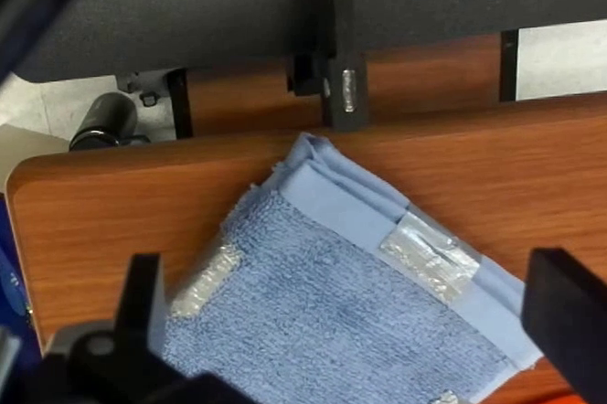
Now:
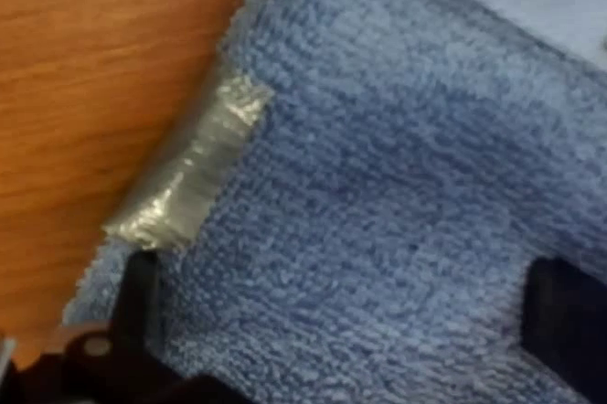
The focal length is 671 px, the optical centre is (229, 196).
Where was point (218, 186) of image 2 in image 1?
[214, 289]
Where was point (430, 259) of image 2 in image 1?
[299, 325]
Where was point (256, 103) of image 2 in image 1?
[236, 256]
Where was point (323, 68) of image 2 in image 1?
[264, 246]
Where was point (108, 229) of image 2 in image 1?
[166, 299]
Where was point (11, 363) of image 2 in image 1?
on the gripper
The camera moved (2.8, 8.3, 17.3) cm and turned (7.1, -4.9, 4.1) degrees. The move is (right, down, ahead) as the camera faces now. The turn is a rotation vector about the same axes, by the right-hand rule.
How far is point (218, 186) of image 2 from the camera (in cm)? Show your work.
Same point in image 1: (214, 289)
Lens distortion: small
Corrected for the turn = (214, 289) rotated by (-7.1, 4.9, -4.1) degrees = (282, 375)
Disparity in y = 375 − 186 = 189 px
Pixels from centre = 375 − 196 = 179 px
Depth = (focal length × move down − pixels from centre × move ahead) ÷ disparity = (671 × 8.3 − 179 × 17.3) ÷ 189 = (5569.3 − 3096.7) ÷ 189 = 2472.6 ÷ 189 = 13.1 cm
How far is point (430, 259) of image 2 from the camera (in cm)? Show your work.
Same point in image 1: (299, 325)
Lens distortion: small
Corrected for the turn = (299, 325) rotated by (-7.1, 4.9, -4.1) degrees = (374, 408)
Disparity in y = 408 − 259 = 149 px
Pixels from centre = 408 − 196 = 212 px
Depth = (focal length × move down − pixels from centre × move ahead) ÷ disparity = (671 × 8.3 − 212 × 17.3) ÷ 149 = (5569.3 − 3667.6) ÷ 149 = 1901.7 ÷ 149 = 12.8 cm
